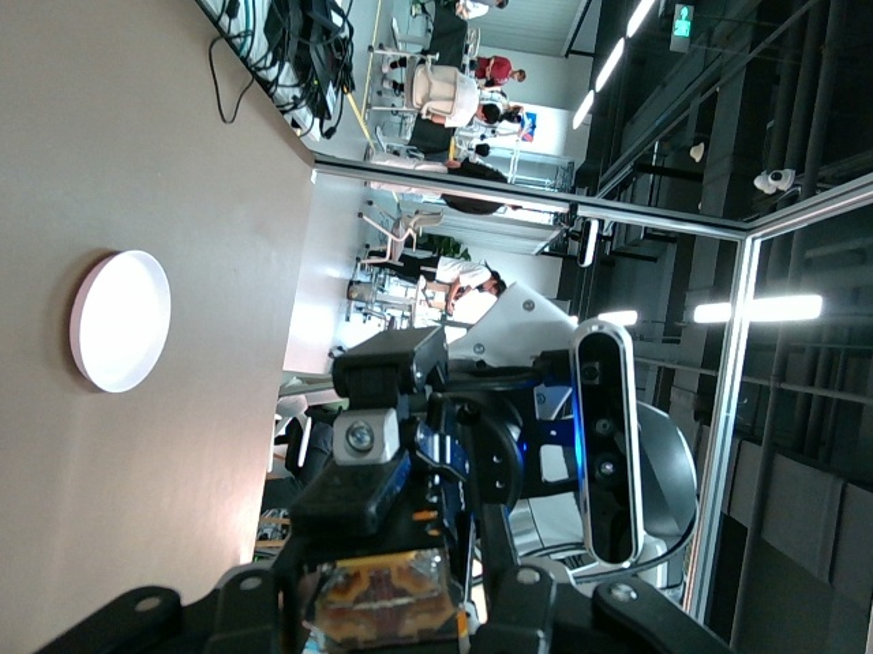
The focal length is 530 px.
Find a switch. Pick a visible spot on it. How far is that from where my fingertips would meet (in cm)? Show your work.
Where the fingertips would meet: at (407, 532), depth ≈ 16.4 cm
Switch: at (390, 606), depth ≈ 12.4 cm
Forward = object depth - fingertip depth = 12.4 - 16.4 = -4.0 cm
Right of the fingertips ≈ -0.1 cm
Down from the fingertips ≈ 0.3 cm
Straight-line distance = √(forward² + right² + down²) = √((-4.0)² + (-0.1)² + 0.3²) = 4.0 cm
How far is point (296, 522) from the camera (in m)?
0.131
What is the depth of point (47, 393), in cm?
59.0
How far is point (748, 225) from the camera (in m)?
1.360
